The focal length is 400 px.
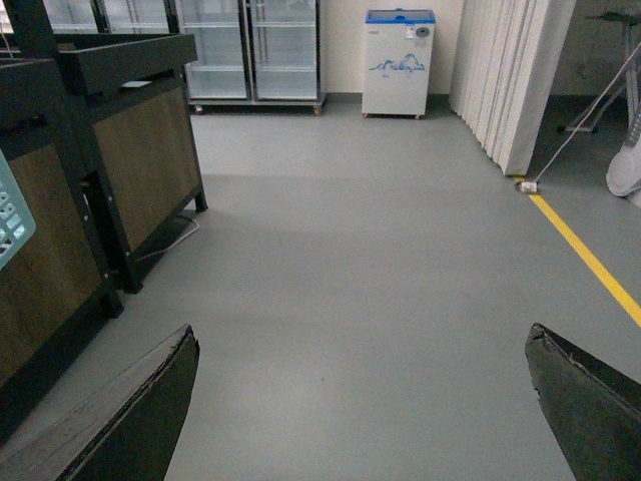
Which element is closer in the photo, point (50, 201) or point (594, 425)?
point (594, 425)

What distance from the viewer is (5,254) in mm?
677

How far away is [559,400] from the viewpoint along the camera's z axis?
0.280ft

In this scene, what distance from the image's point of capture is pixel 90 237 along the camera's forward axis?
112.2 centimetres

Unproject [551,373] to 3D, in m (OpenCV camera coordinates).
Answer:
(0.051, 0.028, 0.088)

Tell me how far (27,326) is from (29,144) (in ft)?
1.376

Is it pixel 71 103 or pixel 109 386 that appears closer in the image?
pixel 109 386

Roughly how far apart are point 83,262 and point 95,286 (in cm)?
9.1

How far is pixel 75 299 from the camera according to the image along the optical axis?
1.075 meters

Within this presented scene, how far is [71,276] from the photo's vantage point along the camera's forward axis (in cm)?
105.4

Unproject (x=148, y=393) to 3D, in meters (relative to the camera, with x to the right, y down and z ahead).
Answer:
(-0.034, 0.029, 0.077)

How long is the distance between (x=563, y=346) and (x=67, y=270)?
1.198 metres

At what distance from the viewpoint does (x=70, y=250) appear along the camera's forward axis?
1.047 metres

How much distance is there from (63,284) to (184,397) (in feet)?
3.725

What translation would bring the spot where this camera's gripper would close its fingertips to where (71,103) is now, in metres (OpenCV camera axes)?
(-0.656, -0.389, 0.923)

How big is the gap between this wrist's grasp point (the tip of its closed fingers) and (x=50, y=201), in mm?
1116

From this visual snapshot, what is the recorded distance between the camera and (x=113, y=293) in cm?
121.9

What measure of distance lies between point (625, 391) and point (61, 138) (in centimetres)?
120.6

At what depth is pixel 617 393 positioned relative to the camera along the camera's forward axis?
2.83 inches

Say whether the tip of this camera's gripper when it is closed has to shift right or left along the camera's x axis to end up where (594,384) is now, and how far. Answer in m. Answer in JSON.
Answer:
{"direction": "right", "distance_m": 0.044}

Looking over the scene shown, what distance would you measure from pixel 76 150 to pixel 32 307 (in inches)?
16.42

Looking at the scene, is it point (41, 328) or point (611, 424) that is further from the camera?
point (41, 328)

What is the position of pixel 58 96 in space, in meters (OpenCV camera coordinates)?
(-0.654, -0.369, 0.982)

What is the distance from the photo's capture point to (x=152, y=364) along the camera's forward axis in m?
0.082

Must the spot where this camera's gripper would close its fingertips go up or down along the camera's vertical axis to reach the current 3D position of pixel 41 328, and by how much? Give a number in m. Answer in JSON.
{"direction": "down", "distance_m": 0.180}
